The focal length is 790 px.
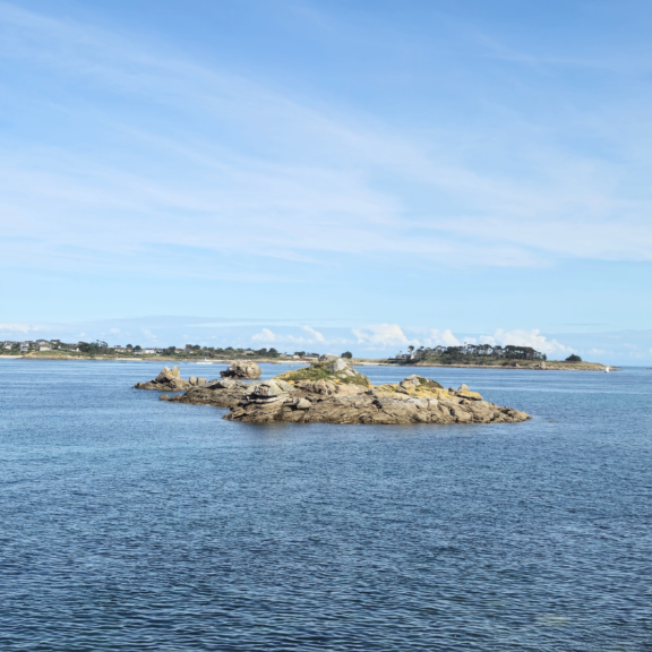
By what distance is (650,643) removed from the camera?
3460cm

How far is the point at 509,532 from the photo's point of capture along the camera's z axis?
54.9m

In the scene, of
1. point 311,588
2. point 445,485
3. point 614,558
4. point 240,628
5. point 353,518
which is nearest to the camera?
point 240,628

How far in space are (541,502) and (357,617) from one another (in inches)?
1357

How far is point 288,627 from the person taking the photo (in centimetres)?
3460

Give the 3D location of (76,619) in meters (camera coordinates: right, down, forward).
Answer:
(-11.43, 13.54, 34.44)

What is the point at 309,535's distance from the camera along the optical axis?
52754mm

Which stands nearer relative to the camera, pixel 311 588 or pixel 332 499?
pixel 311 588

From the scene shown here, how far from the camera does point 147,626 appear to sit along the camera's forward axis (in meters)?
33.9

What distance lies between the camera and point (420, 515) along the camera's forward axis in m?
60.3

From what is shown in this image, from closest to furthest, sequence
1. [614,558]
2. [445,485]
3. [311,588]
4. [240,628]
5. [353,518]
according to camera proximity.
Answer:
[240,628] < [311,588] < [614,558] < [353,518] < [445,485]

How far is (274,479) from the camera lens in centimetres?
7562

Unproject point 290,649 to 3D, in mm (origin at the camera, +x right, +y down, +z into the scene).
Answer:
(-1500, 13664, 32102)

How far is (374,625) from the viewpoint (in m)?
35.4

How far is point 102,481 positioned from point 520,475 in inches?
1630

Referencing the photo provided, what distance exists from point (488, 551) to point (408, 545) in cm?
503

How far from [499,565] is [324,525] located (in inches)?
562

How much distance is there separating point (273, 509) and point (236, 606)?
23.4 metres

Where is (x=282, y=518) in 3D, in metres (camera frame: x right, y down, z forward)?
(-3.27, 14.52, 57.56)

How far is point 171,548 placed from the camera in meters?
47.3

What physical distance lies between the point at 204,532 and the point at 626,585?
26.2 m

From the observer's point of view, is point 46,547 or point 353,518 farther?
point 353,518

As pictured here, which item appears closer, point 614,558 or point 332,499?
point 614,558
